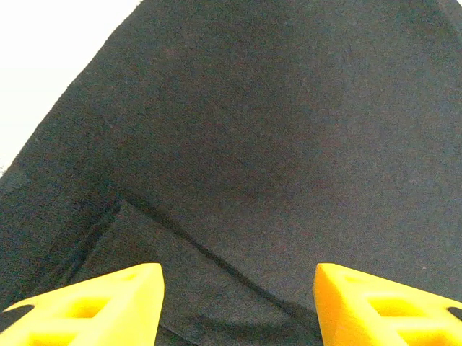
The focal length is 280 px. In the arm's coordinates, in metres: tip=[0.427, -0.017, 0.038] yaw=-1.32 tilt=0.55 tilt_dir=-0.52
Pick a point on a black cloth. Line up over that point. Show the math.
Black cloth: at (275, 138)
Where the gripper would land: (218, 259)
Offset right in the image ≈ 0.024 m
Offset up in the image ≈ 0.048 m
Image right, in the arm's axes = (cos(yaw), sin(yaw)) = (cos(-1.32), sin(-1.32)) = (0.248, -0.969)
Image up, in the arm's axes = (-sin(yaw), cos(yaw)) = (0.969, 0.248)
Move = offset right × image right + offset up × image up = 0.024 × (0.248, -0.969) + 0.048 × (0.969, 0.248) = (0.052, -0.011) m
Goal = tip + move = (0.427, -0.017) + (0.052, -0.011) = (0.479, -0.028) m
Distance to move = √(0.052² + (-0.011)²) = 0.053 m
Lined up already (within 0.02 m)? 0.053 ≥ 0.02, so no
